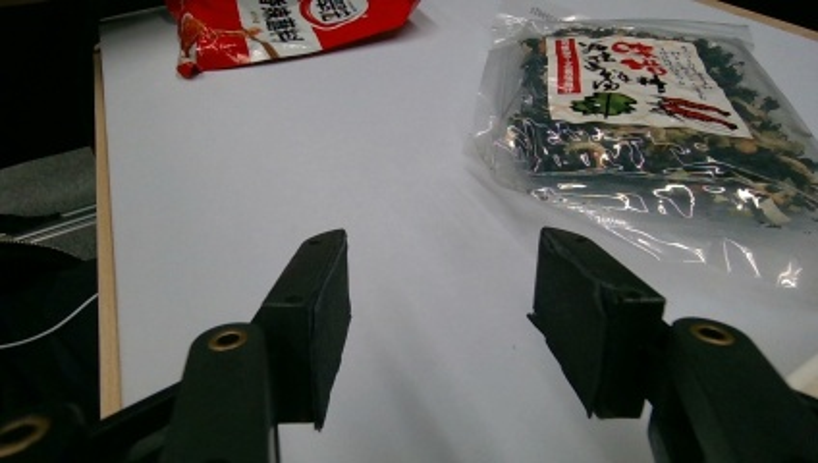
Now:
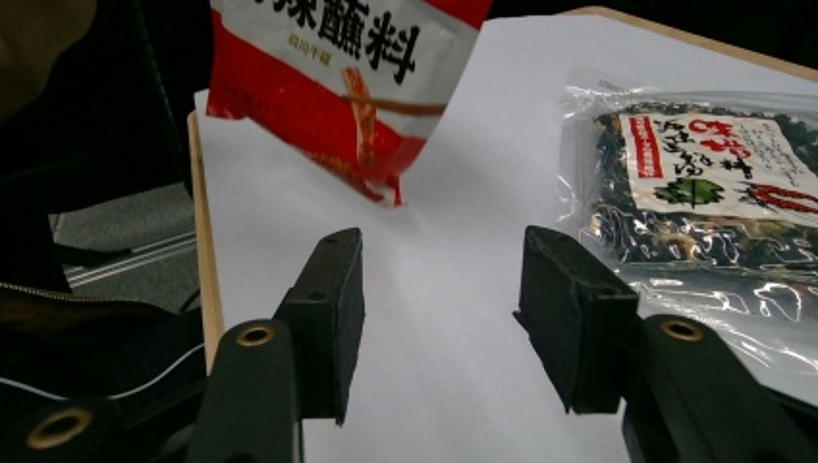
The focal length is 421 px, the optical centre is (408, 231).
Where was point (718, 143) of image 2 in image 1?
[637, 62]
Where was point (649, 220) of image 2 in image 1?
[562, 131]
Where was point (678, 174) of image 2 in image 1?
[595, 89]
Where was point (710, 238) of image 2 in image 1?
[619, 145]
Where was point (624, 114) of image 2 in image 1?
[550, 37]
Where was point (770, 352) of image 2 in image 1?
[662, 245]
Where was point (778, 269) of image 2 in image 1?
[678, 172]
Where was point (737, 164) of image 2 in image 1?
[653, 80]
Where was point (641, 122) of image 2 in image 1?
[566, 43]
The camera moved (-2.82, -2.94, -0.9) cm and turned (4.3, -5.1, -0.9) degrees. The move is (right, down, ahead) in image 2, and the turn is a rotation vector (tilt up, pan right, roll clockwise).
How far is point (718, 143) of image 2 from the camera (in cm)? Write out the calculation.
Match in image 1: (637, 62)
Lens distortion: small
With the camera's turn undone = (637, 62) rotated by (-4.3, 5.1, 0.9) degrees = (683, 94)
Shift in y = 94 - 143 = -49 px
Pixels from centre = 94 - 231 = -137 px
Depth = (focal length * move down - pixels from centre * move ahead) / shift = (421 * (-2.94) - (-137) * (-0.9)) / (-49) = (-1237.74 - 123.3) / (-49) = -1361.04 / (-49) = 27.8 cm
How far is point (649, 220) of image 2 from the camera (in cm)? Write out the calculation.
Match in image 1: (562, 131)
Lens distortion: small
With the camera's turn undone = (562, 131) rotated by (-4.3, 5.1, 0.9) degrees = (605, 164)
Shift in y = 164 - 220 = -56 px
Pixels from centre = 164 - 231 = -67 px
Depth = (focal length * move down - pixels from centre * move ahead) / shift = (421 * (-2.94) - (-67) * (-0.9)) / (-56) = (-1237.74 - 60.3) / (-56) = -1298.04 / (-56) = 23.2 cm
